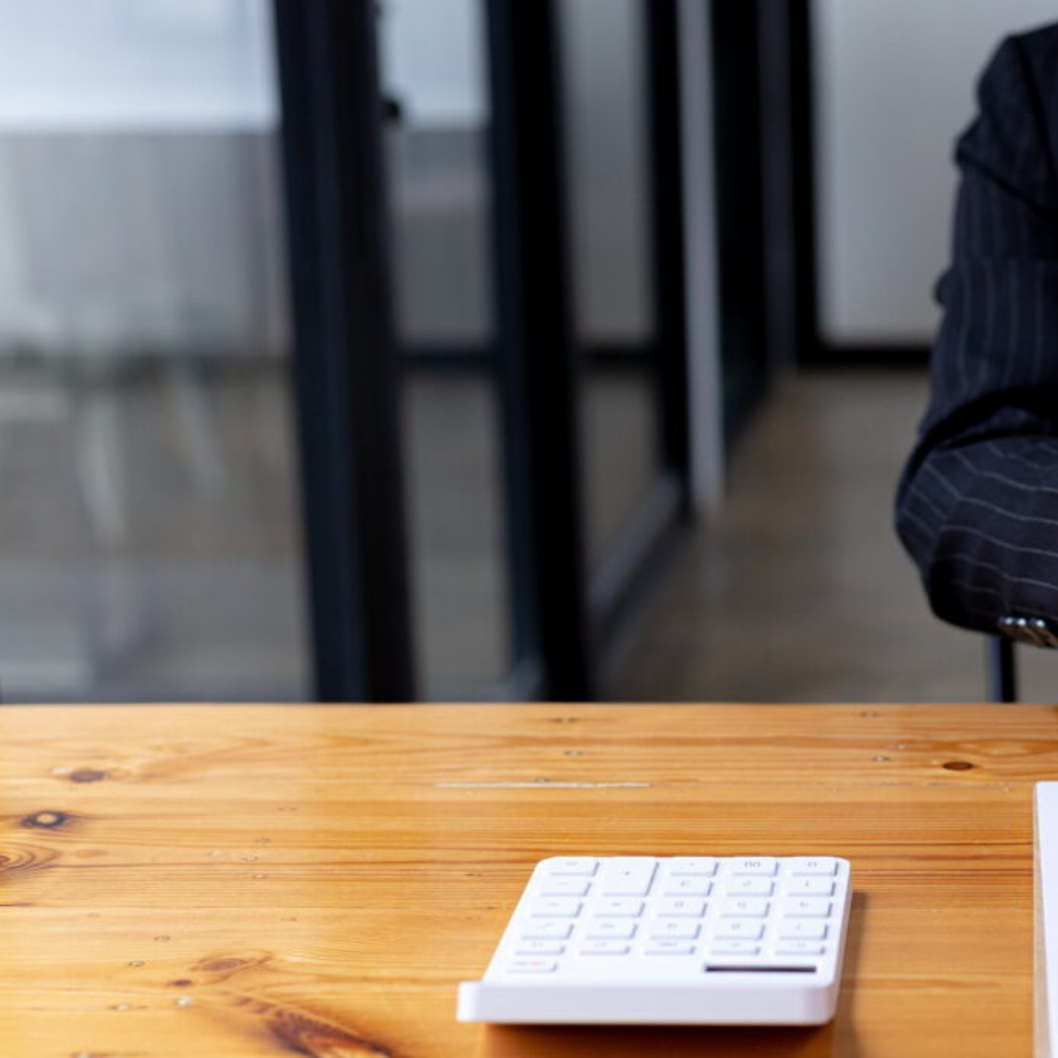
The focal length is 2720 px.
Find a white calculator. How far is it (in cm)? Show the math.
Pixel: (670, 943)
Opposite edges: (459, 986), (844, 926)
Apparent size = sqrt((844 - 459)^2 + (986 - 926)^2) = 390 px
True size: about 15.9 cm
Depth = focal length * true size / apparent size = 2720 * 15.9 / 390 = 110.9 cm
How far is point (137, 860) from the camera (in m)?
1.251
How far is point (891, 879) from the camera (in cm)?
121.4
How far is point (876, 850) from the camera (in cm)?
124.4
